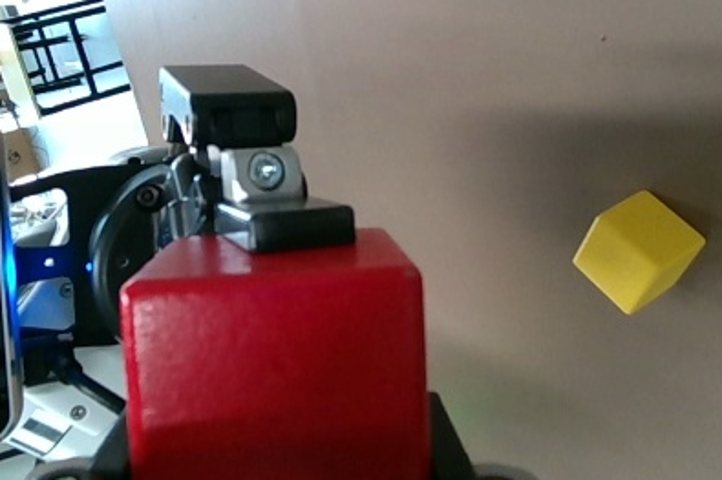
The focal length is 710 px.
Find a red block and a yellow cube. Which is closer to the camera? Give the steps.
Red block: at (278, 375), depth ≈ 12.0 cm
Yellow cube: at (637, 249), depth ≈ 41.0 cm
Comparison: 12.0 < 41.0
Answer: red block
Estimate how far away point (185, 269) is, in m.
0.126
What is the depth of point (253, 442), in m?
0.120
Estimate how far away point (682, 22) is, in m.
0.391
